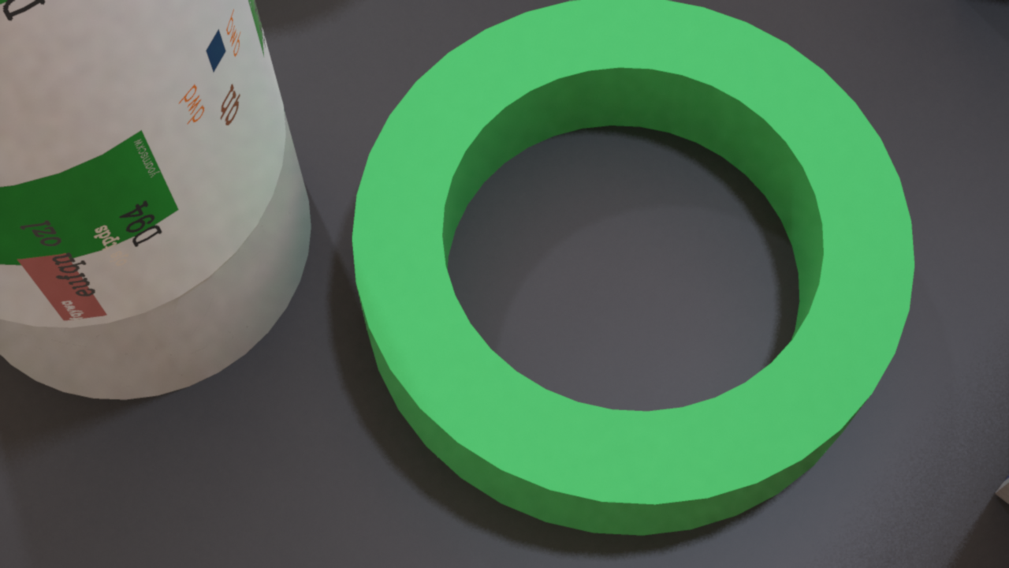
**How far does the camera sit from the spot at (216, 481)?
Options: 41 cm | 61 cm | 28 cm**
28 cm

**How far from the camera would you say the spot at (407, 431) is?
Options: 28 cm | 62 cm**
28 cm

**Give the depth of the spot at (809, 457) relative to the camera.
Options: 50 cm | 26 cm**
26 cm

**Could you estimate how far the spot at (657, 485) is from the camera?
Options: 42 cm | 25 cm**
25 cm

